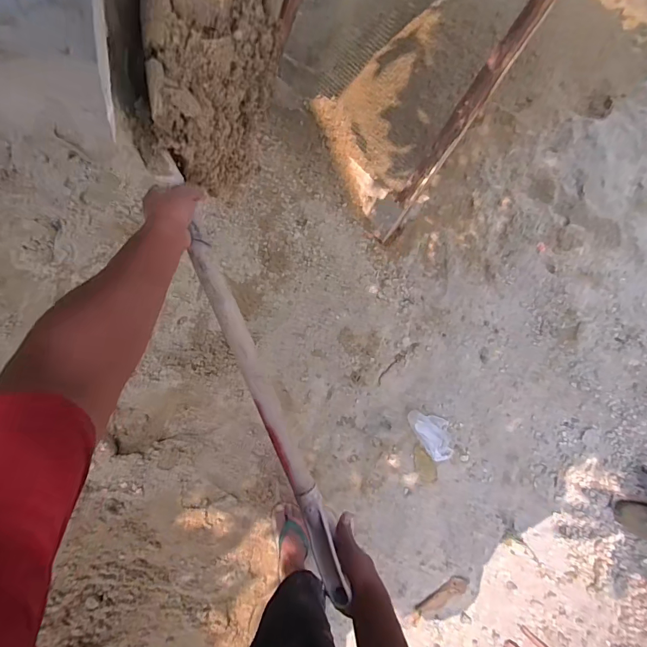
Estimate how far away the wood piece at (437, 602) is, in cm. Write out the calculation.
Edge pixels: (412, 618), (468, 578)
Actual size ~ 22.4 cm
Size in the image = sqrt((468 - 412)**2 + (618 - 578)**2) = 69 px
Focal length ~ 410 px
Depth = focal length * actual size / size in the image = 410 * 22.4 / 69 = 133.1 cm
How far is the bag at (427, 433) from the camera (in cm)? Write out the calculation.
Edge pixels: (414, 410), (444, 461)
Actual size ~ 21.0 cm
Size in the image = sqrt((444 - 414)**2 + (461 - 410)**2) = 59 px
Depth = focal length * actual size / size in the image = 410 * 21.0 / 59 = 145.9 cm
